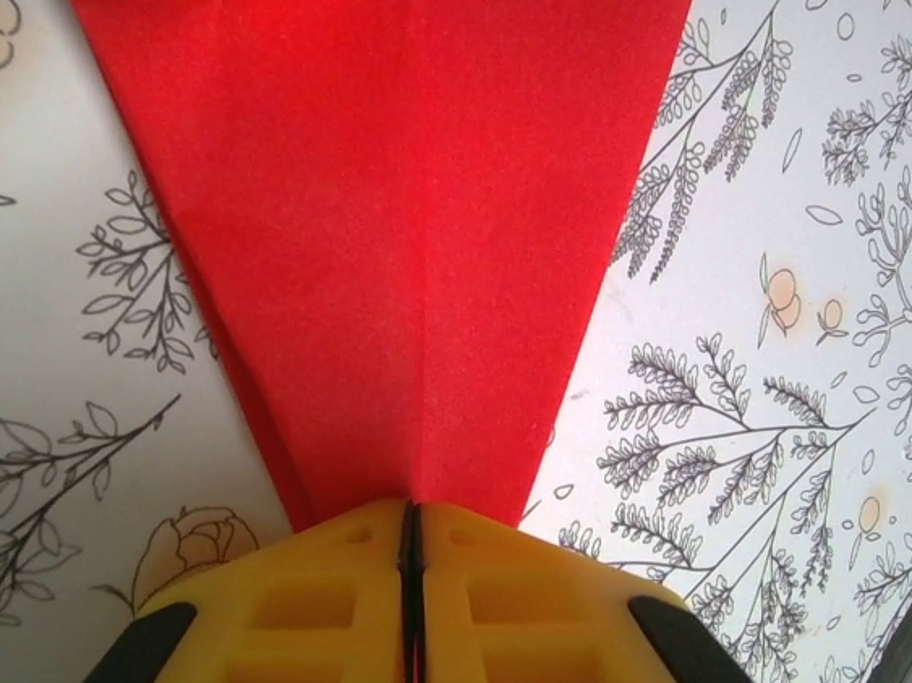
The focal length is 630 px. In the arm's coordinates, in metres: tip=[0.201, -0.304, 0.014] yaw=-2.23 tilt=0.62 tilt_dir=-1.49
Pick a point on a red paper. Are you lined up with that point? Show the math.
Red paper: pixel (394, 237)
Spot straight below the gripper: (404, 527)
Gap right in the picture: about -0.001 m
Gap up in the picture: about 0.044 m
Picture right, in the arm's axes = (cos(yaw), sin(yaw)) = (cos(-2.23), sin(-2.23)) = (-0.612, -0.790)
Picture up, in the arm's axes = (-sin(yaw), cos(yaw)) = (0.790, -0.612)
Move = gap right * picture right + gap up * picture up = -0.001 * (-0.612, -0.790) + 0.044 * (0.790, -0.612) = (0.035, -0.026) m
New position = tip + move = (0.201, -0.304) + (0.035, -0.026) = (0.236, -0.330) m
Length of the move = sqrt(0.035^2 + (-0.026)^2) = 0.044 m
Lined up (within 0.02 m)? 0.044 >= 0.02, so no
